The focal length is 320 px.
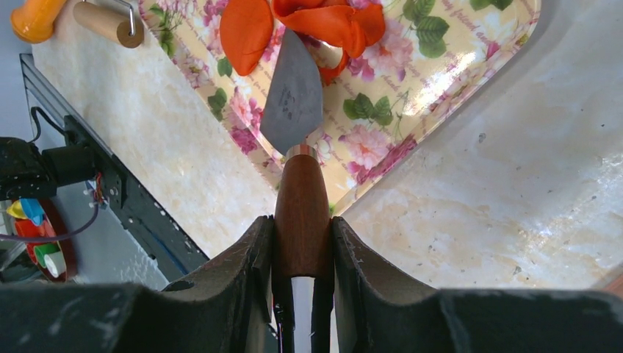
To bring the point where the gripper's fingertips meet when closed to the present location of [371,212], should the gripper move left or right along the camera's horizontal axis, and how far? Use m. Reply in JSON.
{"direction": "right", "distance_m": 0.049}

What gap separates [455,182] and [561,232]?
0.198ft

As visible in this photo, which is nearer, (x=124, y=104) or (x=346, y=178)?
(x=346, y=178)

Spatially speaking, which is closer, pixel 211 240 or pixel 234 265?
pixel 234 265

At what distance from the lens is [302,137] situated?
0.768 ft

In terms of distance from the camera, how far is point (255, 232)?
11.8cm

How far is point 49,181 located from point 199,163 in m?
0.281

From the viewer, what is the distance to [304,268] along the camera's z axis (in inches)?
4.40

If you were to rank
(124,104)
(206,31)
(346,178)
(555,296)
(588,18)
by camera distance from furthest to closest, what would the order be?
(124,104) > (206,31) > (346,178) > (588,18) > (555,296)

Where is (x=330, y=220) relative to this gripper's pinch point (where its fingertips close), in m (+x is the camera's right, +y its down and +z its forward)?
(0.012, -0.003, -0.015)

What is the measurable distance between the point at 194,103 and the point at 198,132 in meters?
0.032

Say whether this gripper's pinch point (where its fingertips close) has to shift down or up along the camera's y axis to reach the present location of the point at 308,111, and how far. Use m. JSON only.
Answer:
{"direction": "up", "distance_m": 0.067}

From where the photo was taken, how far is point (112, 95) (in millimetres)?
446

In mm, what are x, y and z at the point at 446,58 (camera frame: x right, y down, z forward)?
(76, -68, 179)

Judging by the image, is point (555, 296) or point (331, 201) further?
point (331, 201)

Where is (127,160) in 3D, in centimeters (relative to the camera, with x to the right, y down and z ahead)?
(-28.0, -2.8, 47.9)

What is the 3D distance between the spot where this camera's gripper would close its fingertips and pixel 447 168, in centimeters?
10.7

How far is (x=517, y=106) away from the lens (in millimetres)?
169

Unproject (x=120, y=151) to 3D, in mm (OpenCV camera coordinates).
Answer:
(-293, -43, 484)

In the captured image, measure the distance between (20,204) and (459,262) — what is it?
107.7 cm

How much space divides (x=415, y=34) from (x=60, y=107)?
66.5cm

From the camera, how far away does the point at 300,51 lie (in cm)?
22.0

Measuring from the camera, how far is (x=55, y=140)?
0.638 m

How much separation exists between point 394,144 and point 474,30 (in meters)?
0.078

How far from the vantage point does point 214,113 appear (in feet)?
0.971

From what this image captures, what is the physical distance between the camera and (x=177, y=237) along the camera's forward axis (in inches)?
17.54

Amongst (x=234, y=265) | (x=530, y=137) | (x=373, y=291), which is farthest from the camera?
(x=530, y=137)
